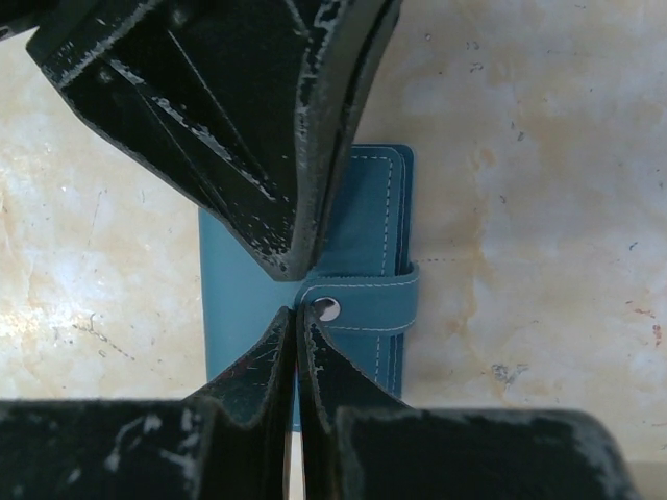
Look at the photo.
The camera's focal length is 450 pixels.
Input: Can you tell me which is farther away, the spot at pixel 106,367 or the spot at pixel 210,43?
Output: The spot at pixel 106,367
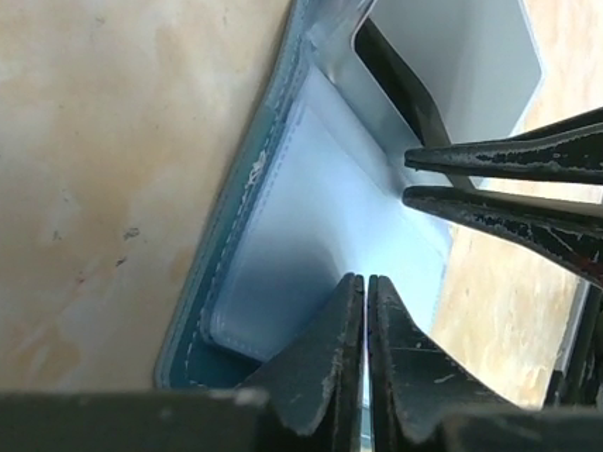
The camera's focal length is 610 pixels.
Input: Can you tell me which is farther away, the spot at pixel 447,307 or the spot at pixel 502,249?
Output: The spot at pixel 502,249
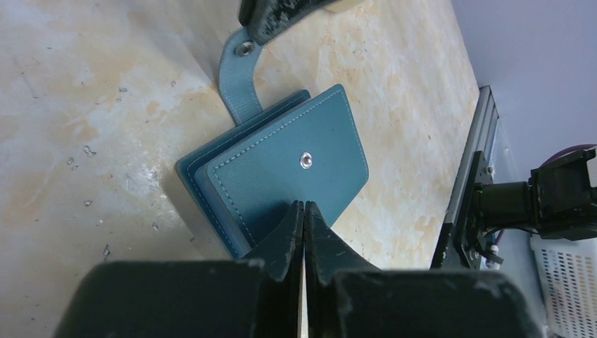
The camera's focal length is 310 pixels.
Input: Can you tell me which is farther away, the spot at pixel 334,188 or the spot at pixel 27,33?
Output: The spot at pixel 334,188
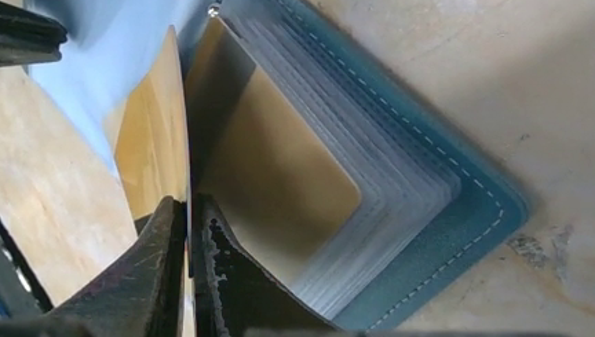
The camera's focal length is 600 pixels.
Input: Can you tell me which is farther away, the spot at pixel 120,312 or the spot at pixel 131,44?
Output: The spot at pixel 131,44
